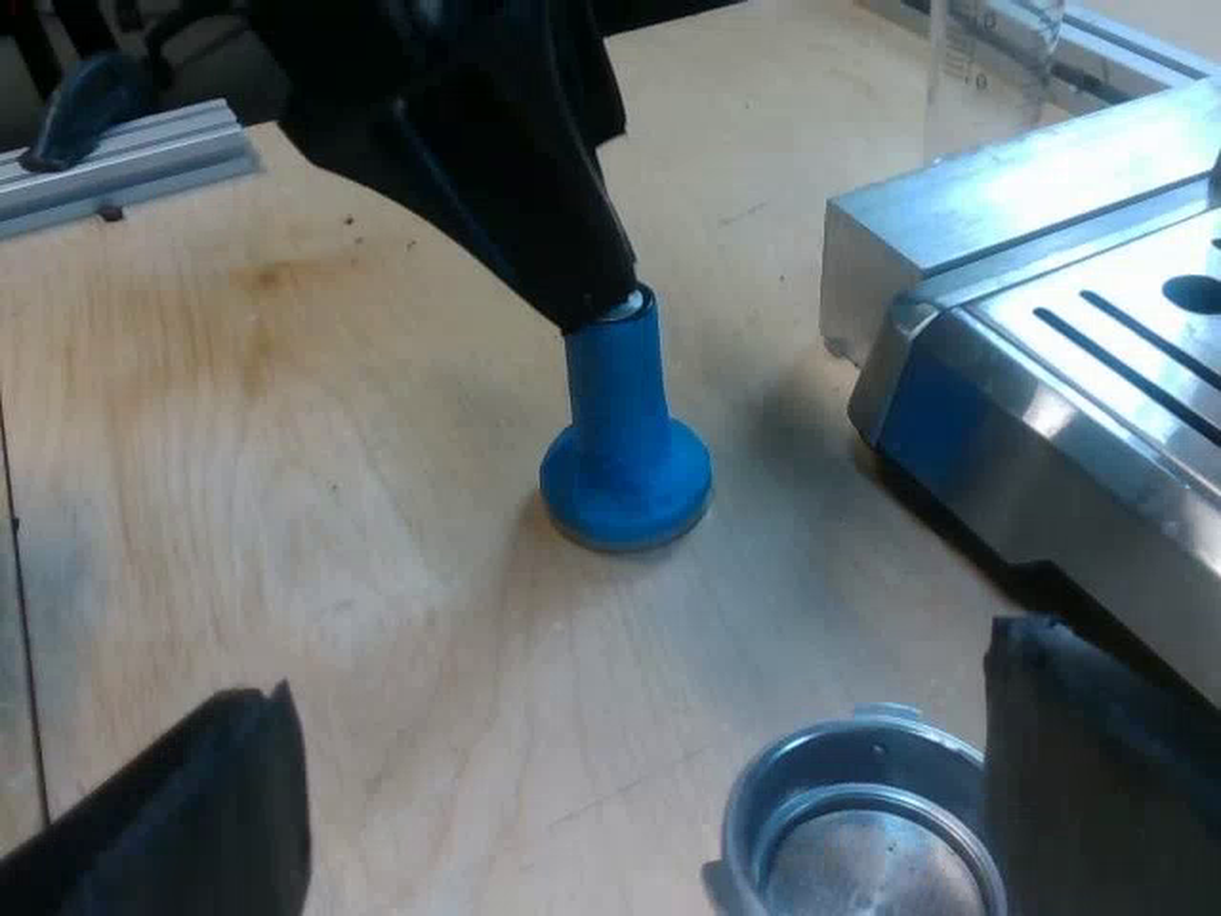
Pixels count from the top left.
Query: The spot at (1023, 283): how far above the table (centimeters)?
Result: Its height is 5.7 centimetres.
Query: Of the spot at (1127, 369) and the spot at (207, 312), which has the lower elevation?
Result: It's the spot at (207, 312).
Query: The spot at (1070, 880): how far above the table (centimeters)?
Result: It's 14.9 centimetres up.
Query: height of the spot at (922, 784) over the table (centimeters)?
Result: It's 2.8 centimetres up.
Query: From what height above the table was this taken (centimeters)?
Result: It's 23.7 centimetres up.
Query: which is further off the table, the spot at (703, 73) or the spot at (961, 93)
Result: It's the spot at (961, 93).
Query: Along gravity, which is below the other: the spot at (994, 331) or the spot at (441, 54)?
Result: It's the spot at (994, 331).
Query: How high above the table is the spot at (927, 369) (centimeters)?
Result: Its height is 4.8 centimetres.
